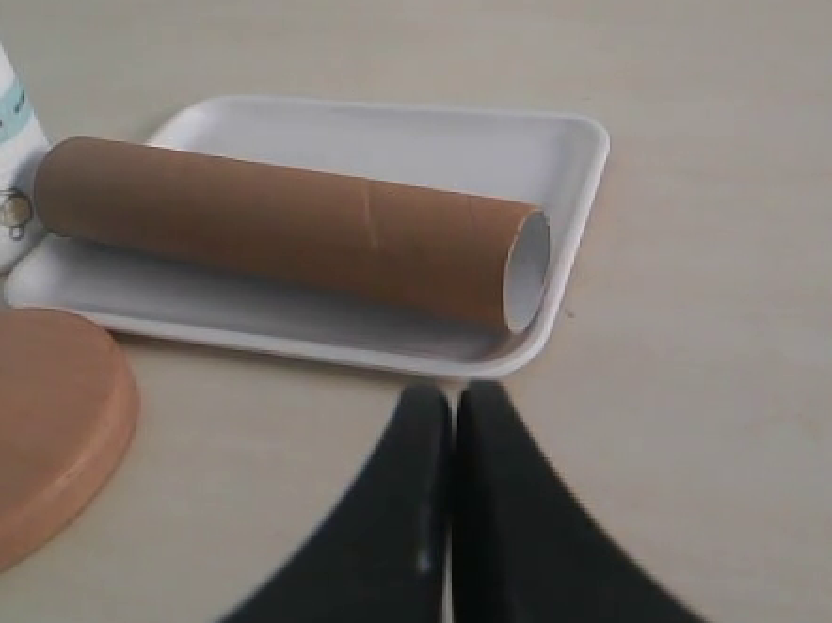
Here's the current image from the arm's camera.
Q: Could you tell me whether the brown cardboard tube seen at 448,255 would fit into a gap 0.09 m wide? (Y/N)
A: Y
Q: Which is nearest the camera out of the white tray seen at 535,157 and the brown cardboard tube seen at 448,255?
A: That would be the brown cardboard tube.
